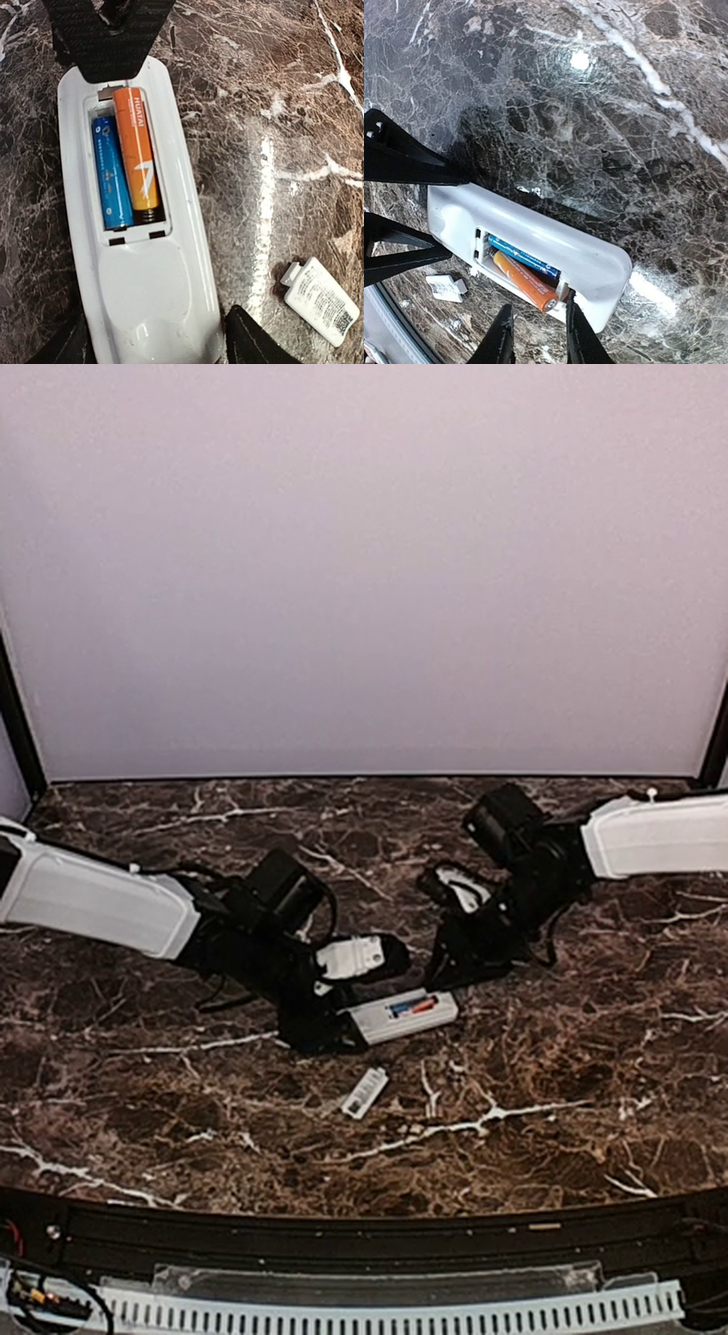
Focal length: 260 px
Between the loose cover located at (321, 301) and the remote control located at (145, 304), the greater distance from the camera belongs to the loose cover.
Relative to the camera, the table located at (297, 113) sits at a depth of 0.128 m.
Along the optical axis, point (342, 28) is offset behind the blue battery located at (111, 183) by 0.071 m.
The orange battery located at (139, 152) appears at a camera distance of 0.085 m.
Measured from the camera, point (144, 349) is 0.075 m away.
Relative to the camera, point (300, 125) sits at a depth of 0.127 m.
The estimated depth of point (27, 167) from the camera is 0.102 m.
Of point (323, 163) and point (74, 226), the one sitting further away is point (323, 163).
